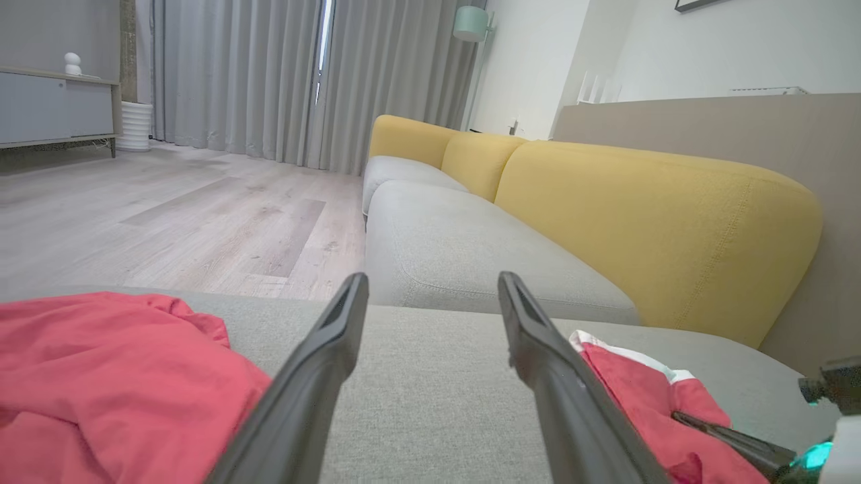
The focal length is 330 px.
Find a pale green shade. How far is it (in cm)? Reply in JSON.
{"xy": [469, 23], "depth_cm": 273.6}
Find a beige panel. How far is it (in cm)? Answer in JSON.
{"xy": [740, 128], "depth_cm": 89.6}
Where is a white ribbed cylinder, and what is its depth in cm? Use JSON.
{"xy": [134, 126], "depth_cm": 234.3}
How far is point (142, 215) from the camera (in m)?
1.395
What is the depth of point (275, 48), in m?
2.976
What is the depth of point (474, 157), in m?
2.008
